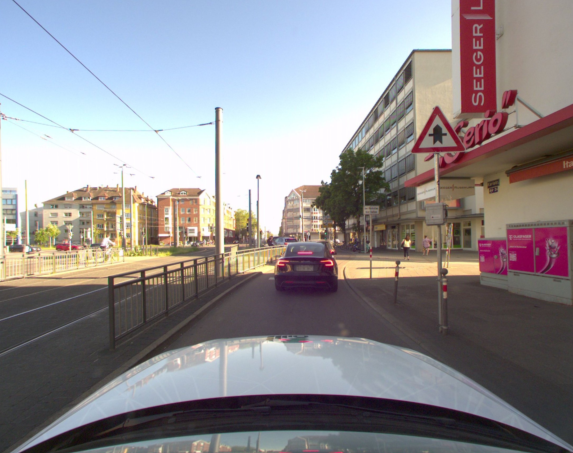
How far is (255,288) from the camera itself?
784cm

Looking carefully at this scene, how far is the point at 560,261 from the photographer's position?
5.38 metres

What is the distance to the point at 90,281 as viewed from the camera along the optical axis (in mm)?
8926

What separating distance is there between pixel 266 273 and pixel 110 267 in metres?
9.30

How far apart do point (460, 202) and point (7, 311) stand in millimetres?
30367

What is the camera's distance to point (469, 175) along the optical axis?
8.17 metres

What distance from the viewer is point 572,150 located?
5320 mm

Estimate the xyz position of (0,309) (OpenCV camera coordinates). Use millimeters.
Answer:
(-5945, 1713, 5198)

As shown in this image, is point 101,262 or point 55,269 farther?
point 101,262

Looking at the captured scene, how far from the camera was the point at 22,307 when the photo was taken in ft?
18.0

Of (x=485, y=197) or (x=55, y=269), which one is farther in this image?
(x=55, y=269)

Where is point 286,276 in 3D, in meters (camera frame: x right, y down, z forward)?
(-0.01, 1.36, 6.94)

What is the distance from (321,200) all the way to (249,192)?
45.6 feet

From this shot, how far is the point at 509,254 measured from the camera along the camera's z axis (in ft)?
21.5

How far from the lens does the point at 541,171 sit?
5.95 metres

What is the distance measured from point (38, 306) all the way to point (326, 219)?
45.6 m

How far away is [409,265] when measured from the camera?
44.2 ft

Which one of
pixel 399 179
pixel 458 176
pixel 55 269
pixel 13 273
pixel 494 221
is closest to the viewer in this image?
pixel 494 221

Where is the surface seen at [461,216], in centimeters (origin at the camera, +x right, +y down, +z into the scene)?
(1561, -85, 2314)

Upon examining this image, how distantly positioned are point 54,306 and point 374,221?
36.4m

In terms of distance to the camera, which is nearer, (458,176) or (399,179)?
(458,176)

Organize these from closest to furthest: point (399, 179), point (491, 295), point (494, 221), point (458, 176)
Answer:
point (491, 295)
point (494, 221)
point (458, 176)
point (399, 179)

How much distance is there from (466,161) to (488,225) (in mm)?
2603
